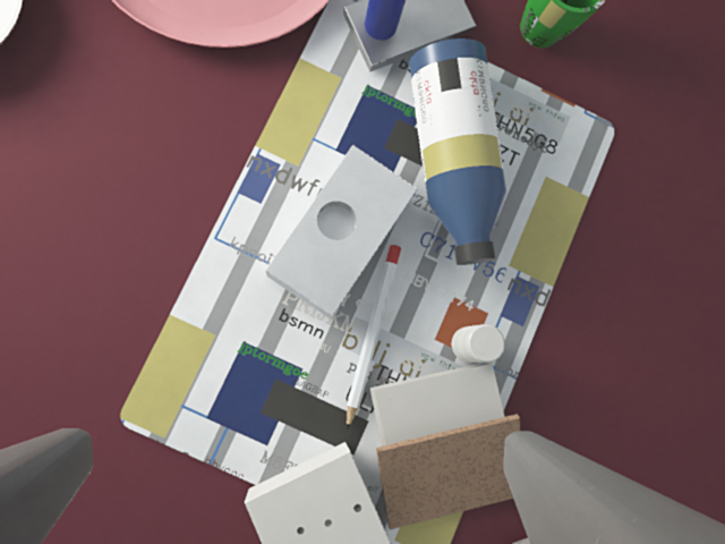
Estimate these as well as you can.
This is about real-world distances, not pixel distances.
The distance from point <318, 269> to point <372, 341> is 7.4 centimeters.
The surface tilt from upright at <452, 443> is 64°.
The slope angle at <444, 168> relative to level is 44°.
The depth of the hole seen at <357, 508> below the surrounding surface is 1.0 centimeters.
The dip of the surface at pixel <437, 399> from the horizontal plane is 0°.
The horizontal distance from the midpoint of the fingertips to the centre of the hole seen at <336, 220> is 12.1 centimeters.
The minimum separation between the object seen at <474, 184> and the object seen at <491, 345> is 4.8 centimeters.
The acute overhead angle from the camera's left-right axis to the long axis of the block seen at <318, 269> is 56°.
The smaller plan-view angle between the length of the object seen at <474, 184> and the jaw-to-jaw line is 83°.
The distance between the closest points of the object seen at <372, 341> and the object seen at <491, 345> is 5.8 centimeters.
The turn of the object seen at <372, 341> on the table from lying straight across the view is 75°.
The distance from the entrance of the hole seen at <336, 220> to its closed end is 1.5 centimeters.
